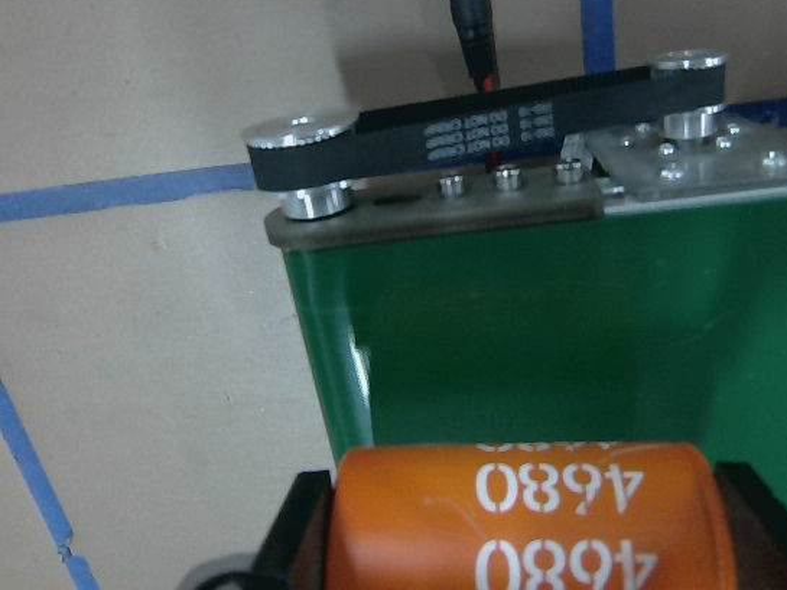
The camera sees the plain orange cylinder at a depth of 13cm.
